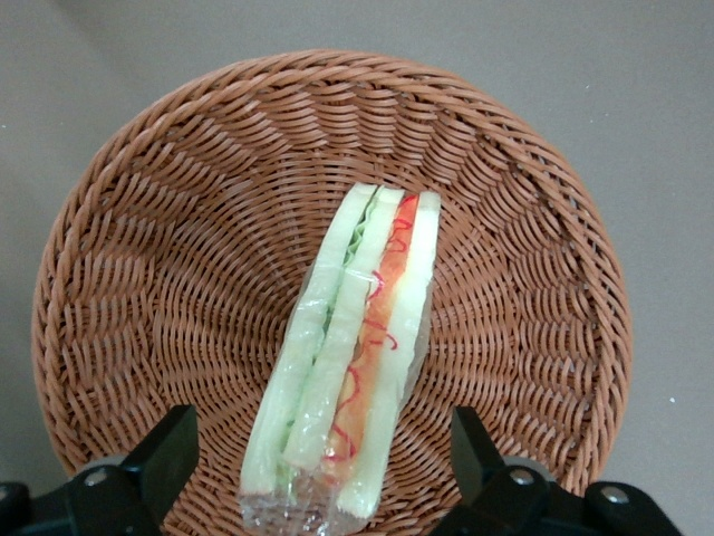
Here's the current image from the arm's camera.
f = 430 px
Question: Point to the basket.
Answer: (144, 280)

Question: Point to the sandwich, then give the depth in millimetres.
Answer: (351, 357), 163 millimetres

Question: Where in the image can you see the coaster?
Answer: I don't see the coaster anywhere in the frame.

